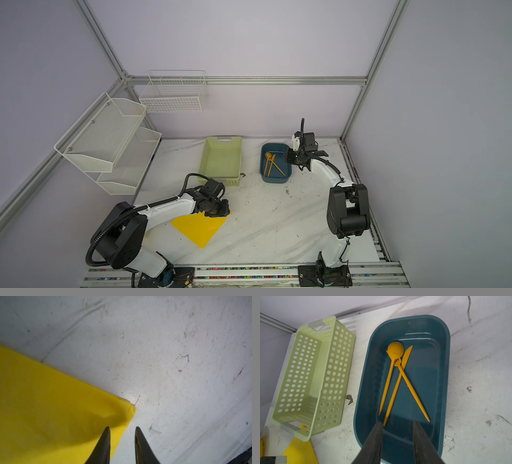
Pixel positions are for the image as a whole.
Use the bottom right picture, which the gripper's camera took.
**Question:** Must the end effector translate rightward to align with the blue tub seen at (x=448, y=340)?
**Answer:** Yes

**Question:** Must the end effector translate rightward to align with the utensils seen at (x=399, y=376)?
**Answer:** Yes

**Question:** Must the end effector translate rightward to align with the fork seen at (x=416, y=397)?
**Answer:** Yes

**Question:** Must the end effector translate rightward to align with the knife seen at (x=407, y=355)?
**Answer:** Yes

**Question:** The spoon seen at (x=395, y=350) — how much sideways and how much up or down to line up? Report lengths in centimetres. Count right and down as positive.
**Answer:** (0.2, -0.6)

**Question:** Am I supposed to move up or down in my camera frame to point at the blue tub seen at (x=448, y=340)?
**Answer:** up

